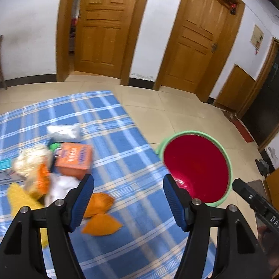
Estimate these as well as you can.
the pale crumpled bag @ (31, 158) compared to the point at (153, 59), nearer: pale crumpled bag @ (31, 158)
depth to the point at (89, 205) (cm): 15.4
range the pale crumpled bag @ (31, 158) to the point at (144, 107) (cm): 132.2
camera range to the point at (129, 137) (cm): 28.6
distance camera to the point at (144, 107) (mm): 1393
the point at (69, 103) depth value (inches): 12.5
